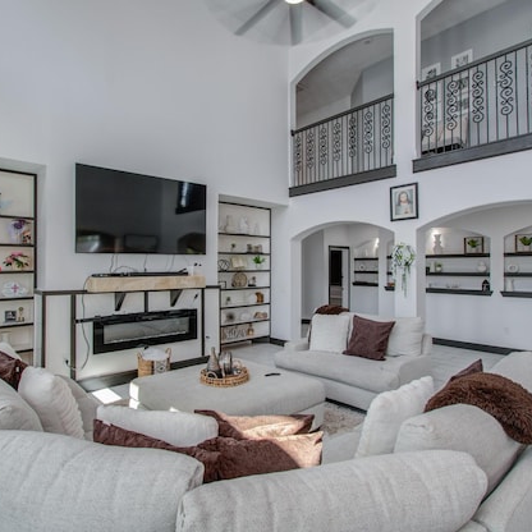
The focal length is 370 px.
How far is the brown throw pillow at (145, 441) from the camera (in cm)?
112.5
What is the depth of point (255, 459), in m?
1.12
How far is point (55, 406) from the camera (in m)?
1.64
